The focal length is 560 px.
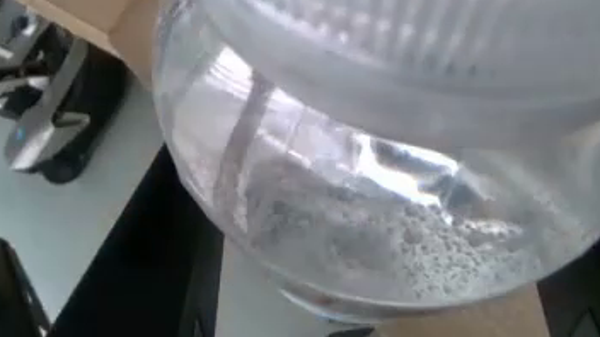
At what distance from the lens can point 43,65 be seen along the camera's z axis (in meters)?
2.016

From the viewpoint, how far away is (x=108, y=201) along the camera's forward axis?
1921 mm

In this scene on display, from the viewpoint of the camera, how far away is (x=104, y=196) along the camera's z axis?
1943 mm

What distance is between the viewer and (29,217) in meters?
2.173

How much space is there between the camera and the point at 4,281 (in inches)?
23.01

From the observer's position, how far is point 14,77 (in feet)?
6.540

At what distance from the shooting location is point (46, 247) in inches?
80.59

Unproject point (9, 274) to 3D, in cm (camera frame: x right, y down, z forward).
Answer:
(-30.0, 10.9, 59.0)

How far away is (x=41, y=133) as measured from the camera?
1881mm

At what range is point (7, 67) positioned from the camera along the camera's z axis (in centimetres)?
201.0
